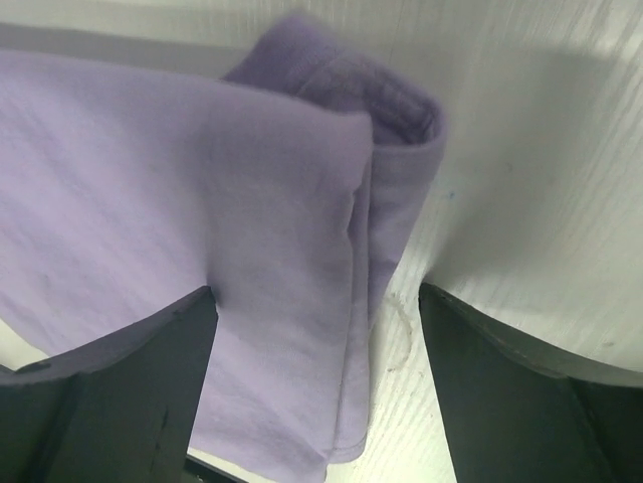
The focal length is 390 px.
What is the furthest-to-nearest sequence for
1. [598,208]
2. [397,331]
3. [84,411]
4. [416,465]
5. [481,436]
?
[416,465], [397,331], [598,208], [481,436], [84,411]

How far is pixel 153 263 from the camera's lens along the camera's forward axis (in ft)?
0.592

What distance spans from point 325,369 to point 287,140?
0.098 meters

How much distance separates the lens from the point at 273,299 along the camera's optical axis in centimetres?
15.6

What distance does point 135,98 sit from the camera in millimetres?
132

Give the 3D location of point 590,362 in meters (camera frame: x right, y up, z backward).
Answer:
(0.054, -0.024, -0.080)

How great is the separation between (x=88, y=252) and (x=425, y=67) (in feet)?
0.571

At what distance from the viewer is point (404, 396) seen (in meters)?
0.200

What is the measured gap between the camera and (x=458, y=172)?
12.8 cm

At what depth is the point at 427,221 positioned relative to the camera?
0.140 metres

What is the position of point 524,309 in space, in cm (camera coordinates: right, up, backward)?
(7.5, -2.5, -14.7)

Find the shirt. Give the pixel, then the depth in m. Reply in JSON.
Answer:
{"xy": [202, 202], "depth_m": 0.145}

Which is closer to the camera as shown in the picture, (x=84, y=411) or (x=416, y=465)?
(x=84, y=411)

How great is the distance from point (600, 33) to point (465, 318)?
7.8 cm

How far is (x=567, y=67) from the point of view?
4.17 inches

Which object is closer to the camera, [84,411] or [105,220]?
[84,411]

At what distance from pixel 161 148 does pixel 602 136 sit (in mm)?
136

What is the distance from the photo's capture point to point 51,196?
0.598 feet
